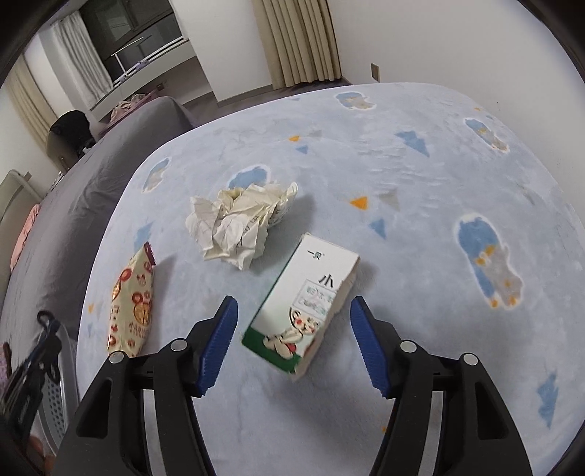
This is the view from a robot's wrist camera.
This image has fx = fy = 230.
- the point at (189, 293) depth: 17.4 centimeters
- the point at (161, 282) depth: 18.8 centimeters
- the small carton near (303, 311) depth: 12.0 centimeters
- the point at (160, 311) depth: 17.1 centimeters
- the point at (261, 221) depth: 15.2 centimeters
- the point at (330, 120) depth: 26.4 centimeters
